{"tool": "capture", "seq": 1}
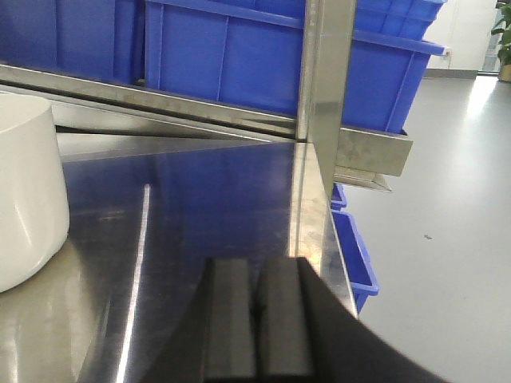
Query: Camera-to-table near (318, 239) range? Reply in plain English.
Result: From where the picture was taken, the table near (318, 239) is about 35.1 cm away.
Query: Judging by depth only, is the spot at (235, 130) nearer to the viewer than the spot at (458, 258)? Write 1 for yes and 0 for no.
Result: 1
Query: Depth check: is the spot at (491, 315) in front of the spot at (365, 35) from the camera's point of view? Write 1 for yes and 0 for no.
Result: 0
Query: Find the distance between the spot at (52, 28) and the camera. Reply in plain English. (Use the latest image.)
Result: The depth at the spot at (52, 28) is 60.2 cm.
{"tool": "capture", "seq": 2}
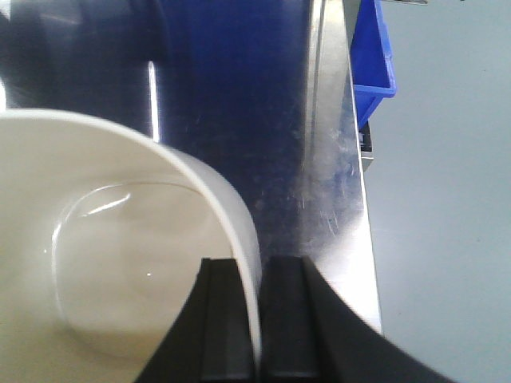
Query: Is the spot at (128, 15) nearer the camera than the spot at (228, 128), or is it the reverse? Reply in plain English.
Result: Between the spot at (128, 15) and the spot at (228, 128), the one closer to the camera is the spot at (228, 128).
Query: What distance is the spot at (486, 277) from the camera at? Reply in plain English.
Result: Along the camera's viewing axis, the spot at (486, 277) is 104.8 cm out.
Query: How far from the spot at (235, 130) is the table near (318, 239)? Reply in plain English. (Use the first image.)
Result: The real-world distance between the table near (318, 239) and the spot at (235, 130) is approximately 30.8 cm.
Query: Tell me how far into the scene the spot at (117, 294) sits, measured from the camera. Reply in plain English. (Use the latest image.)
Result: As far as I can tell, the spot at (117, 294) is 17.0 cm from the camera.
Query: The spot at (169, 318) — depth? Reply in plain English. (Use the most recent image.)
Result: The spot at (169, 318) has a depth from the camera of 16.6 cm.
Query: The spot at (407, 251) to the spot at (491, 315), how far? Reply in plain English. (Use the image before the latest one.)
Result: Measured in 3D, the distance from the spot at (407, 251) to the spot at (491, 315) is 42.8 cm.
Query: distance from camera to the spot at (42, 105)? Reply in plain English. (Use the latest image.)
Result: The depth of the spot at (42, 105) is 38.0 cm.
